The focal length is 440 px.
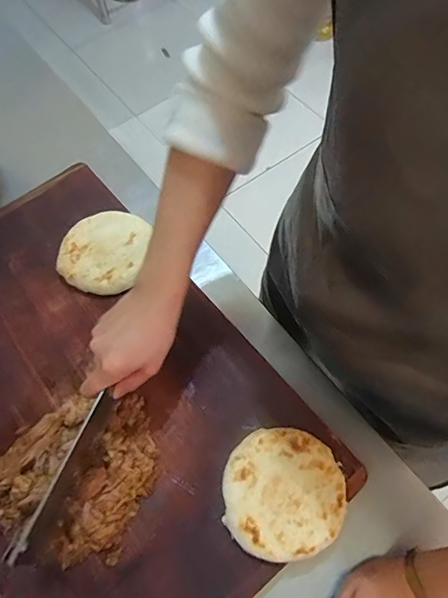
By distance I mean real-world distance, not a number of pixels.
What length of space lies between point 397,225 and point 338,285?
0.10 meters

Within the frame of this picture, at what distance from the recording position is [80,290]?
0.57 meters

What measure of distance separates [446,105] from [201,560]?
17.16 inches

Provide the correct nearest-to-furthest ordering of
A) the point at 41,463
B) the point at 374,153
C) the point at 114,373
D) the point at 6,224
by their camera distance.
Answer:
the point at 374,153 < the point at 114,373 < the point at 41,463 < the point at 6,224

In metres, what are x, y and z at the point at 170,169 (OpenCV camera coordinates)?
(-0.049, -0.118, 0.404)

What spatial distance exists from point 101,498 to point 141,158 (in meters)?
1.54

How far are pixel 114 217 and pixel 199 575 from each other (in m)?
0.44

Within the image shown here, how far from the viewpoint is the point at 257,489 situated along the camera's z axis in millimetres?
445

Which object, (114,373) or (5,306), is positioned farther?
(5,306)

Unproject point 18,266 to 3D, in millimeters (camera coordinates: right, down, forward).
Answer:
(-279, -45, 599)

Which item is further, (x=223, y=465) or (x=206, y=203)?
(x=223, y=465)

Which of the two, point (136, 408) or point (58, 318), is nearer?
point (136, 408)

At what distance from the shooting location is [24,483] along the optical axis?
458 millimetres

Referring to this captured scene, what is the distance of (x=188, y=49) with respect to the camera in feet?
7.24

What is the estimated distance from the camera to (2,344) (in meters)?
0.55

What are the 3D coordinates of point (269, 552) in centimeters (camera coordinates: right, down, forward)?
(4.4, 24.4, 42.3)

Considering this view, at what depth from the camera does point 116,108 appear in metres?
2.02

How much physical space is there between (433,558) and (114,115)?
2052 mm

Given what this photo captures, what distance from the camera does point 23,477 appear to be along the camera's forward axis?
459 millimetres

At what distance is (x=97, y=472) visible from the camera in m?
0.46

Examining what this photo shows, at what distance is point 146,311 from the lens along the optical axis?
1.359 feet

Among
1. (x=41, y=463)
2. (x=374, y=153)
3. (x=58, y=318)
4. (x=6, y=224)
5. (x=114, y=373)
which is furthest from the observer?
(x=6, y=224)

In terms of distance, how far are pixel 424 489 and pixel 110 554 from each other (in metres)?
0.37
